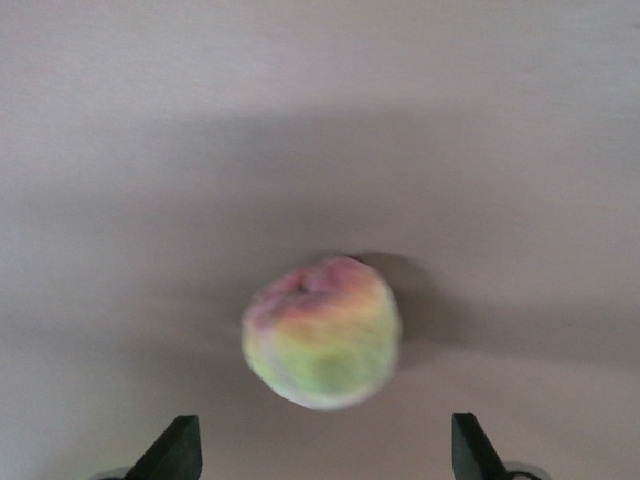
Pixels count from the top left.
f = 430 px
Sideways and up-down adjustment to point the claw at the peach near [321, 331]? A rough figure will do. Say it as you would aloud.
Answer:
left by zero inches; up by one inch
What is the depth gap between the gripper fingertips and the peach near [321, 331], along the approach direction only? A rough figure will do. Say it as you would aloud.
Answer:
one inch
